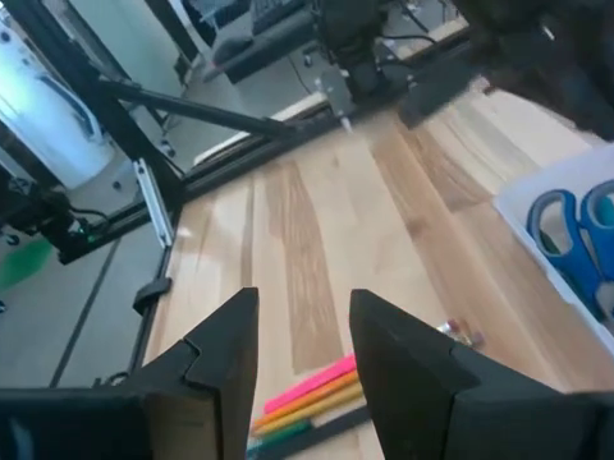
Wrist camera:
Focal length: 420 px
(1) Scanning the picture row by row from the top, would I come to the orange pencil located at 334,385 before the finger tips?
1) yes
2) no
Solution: 2
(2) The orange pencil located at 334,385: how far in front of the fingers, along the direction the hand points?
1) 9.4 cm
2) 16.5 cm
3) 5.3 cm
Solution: 2
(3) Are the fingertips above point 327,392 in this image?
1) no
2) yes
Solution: 2
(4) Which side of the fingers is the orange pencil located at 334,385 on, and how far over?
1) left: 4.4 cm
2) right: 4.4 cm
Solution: 2
